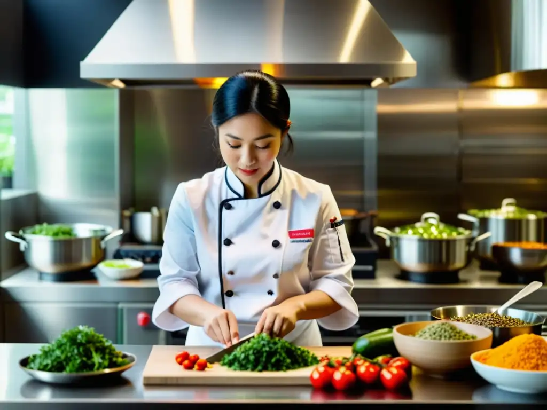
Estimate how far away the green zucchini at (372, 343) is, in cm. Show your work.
Opposite edges: (352, 347), (394, 341)
Physical size ≈ 11.5 cm
Size in the image = √((394 - 352)² + (347 - 341)²) = 42 px
Focal length ≈ 790 px
Depth = focal length × physical size / size in the image = 790 × 11.5 / 42 = 216.3 cm
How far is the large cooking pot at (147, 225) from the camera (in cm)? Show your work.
Opposite edges: (121, 224), (165, 224)
Physical size ≈ 23.6 cm
Size in the image = 165 - 121 = 44 px
Depth = focal length × physical size / size in the image = 790 × 23.6 / 44 = 423.7 cm
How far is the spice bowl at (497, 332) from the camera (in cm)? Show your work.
Opposite edges: (430, 318), (541, 332)
Physical size ≈ 32.2 cm
Size in the image = √((541 - 430)² + (332 - 318)²) = 112 px
Depth = focal length × physical size / size in the image = 790 × 32.2 / 112 = 227.1 cm
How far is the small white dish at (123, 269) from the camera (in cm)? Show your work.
Opposite edges: (97, 268), (144, 265)
Physical size ≈ 23.0 cm
Size in the image = √((144 - 97)² + (268 - 265)²) = 47 px
Depth = focal length × physical size / size in the image = 790 × 23.0 / 47 = 386.6 cm
